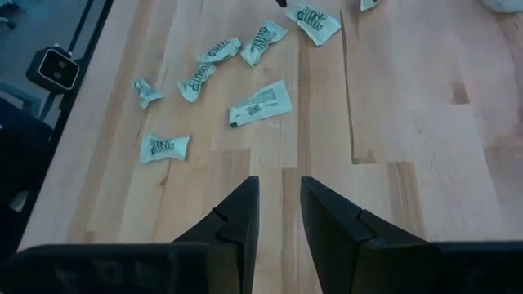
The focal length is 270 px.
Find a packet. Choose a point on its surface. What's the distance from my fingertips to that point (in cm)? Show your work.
Where the fingertips would meet: at (284, 190), depth ≈ 10.9 cm
Packet: at (189, 86), depth ≈ 28.8 cm
Forward = object depth - fingertip depth = 28.8 - 10.9 = 17.9 cm
Right of the fingertips ≈ -8.5 cm
Down from the fingertips ≈ -8.1 cm
Distance = √(forward² + right² + down²) = √(17.9² + (-8.5)² + (-8.1)²) = 21.4 cm
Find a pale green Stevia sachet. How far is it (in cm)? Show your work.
Position in the image: (224, 51)
Edge pixels: (202, 61), (240, 42)
Apparent size = √((240 - 202)² + (61 - 42)²) = 42 px
True size ≈ 4.8 cm
Distance = focal length · true size / apparent size = 270 · 4.8 / 42 = 30.9 cm
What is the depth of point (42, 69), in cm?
33.5
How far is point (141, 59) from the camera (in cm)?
35.5
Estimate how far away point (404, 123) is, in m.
0.207
